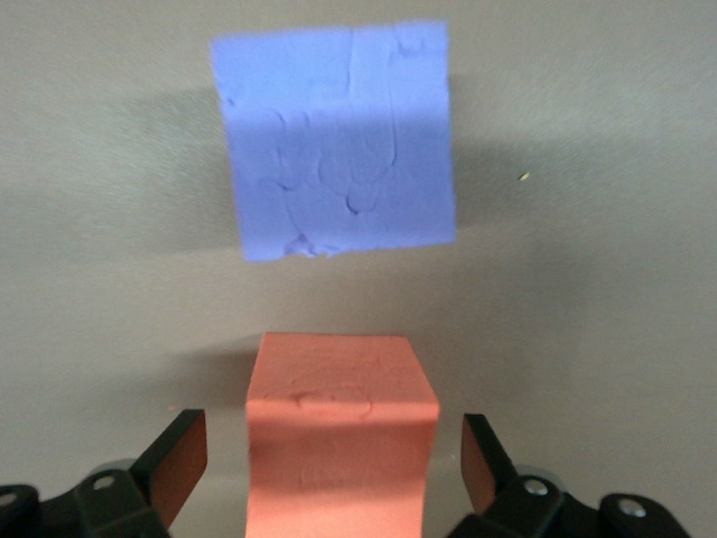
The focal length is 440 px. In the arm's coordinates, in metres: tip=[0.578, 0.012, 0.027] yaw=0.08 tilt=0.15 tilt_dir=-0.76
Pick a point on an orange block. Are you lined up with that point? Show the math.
Orange block: pixel (336, 433)
Where the gripper would land: (334, 438)
Gap right in the picture ≈ 0.000 m
Gap up in the picture ≈ 0.016 m
Picture right, in the arm's axes = (cos(yaw), sin(yaw)) = (cos(0.08), sin(0.08)) = (0.997, 0.080)
Picture up, in the arm's axes = (-sin(yaw), cos(yaw)) = (-0.080, 0.997)
Move = gap right × picture right + gap up × picture up = 0.000 × (0.997, 0.080) + 0.016 × (-0.080, 0.997) = (-0.001, 0.016) m
Goal = tip + move = (0.578, 0.012) + (-0.001, 0.016) = (0.577, 0.028) m
Length of the move = √((-0.001)² + 0.016²) = 0.016 m
Lined up (within 0.02 m)? 0.016 < 0.02, so yes
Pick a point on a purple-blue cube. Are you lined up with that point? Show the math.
Purple-blue cube: pixel (336, 140)
Where the gripper would land: (334, 438)
Gap right in the picture ≈ 0.003 m
Gap up in the picture ≈ 0.105 m
Picture right, in the arm's axes = (cos(yaw), sin(yaw)) = (cos(0.08), sin(0.08)) = (0.997, 0.080)
Picture up, in the arm's axes = (-sin(yaw), cos(yaw)) = (-0.080, 0.997)
Move = gap right × picture right + gap up × picture up = 0.003 × (0.997, 0.080) + 0.105 × (-0.080, 0.997) = (-0.005, 0.105) m
Goal = tip + move = (0.578, 0.012) + (-0.005, 0.105) = (0.573, 0.117) m
Length of the move = √((-0.005)² + 0.105²) = 0.105 m
Lined up (within 0.02 m)? 0.105 ≥ 0.02, so no
